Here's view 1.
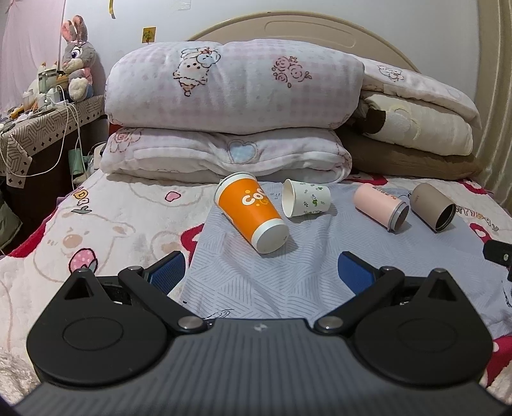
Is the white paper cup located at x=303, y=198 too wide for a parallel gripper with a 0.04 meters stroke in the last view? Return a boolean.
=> true
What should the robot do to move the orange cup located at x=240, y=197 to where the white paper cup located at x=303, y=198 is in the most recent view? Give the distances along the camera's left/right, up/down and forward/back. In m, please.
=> 0.107 meters to the right, 0.002 meters down and 0.037 meters forward
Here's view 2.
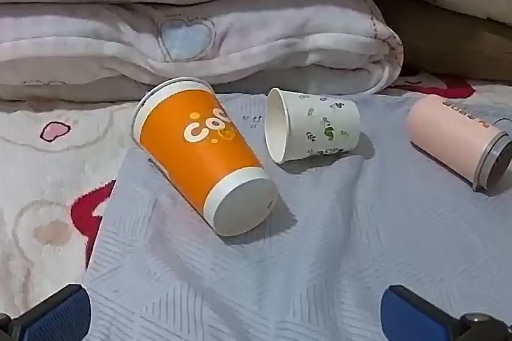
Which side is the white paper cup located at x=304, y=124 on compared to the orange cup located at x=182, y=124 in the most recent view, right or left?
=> right
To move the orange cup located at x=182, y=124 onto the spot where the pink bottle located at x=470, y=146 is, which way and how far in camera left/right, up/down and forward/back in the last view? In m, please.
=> 0.267 meters to the right, 0.013 meters down and 0.022 meters forward
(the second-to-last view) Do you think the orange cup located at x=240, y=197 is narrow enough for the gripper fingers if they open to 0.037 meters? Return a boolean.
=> false
